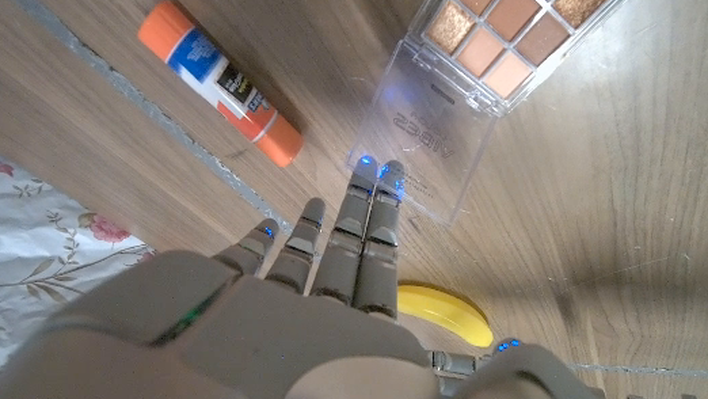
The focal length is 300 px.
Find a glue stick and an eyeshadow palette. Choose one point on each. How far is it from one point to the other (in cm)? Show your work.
Glue stick: pixel (174, 38), depth ≈ 17.0 cm
Eyeshadow palette: pixel (502, 21), depth ≈ 14.6 cm
Offset across the image ≈ 17.2 cm
Depth offset = 17.0 - 14.6 = 2.4 cm
Total distance = sqrt(offset across the image^2 + depth offset^2) = sqrt(17.2^2 + 2.4^2) = 17.4 cm
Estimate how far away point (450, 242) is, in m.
0.289
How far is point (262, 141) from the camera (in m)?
0.207
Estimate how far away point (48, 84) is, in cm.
24.8
